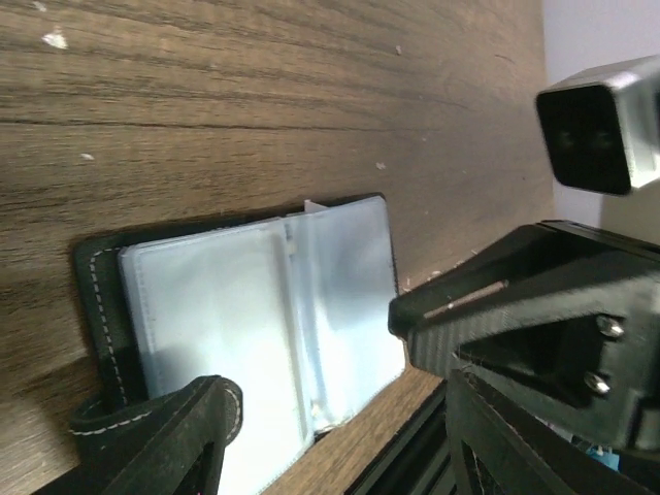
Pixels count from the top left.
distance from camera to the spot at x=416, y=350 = 13.6 cm
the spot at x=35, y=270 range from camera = 10.1 cm
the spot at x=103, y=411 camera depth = 10.9 cm
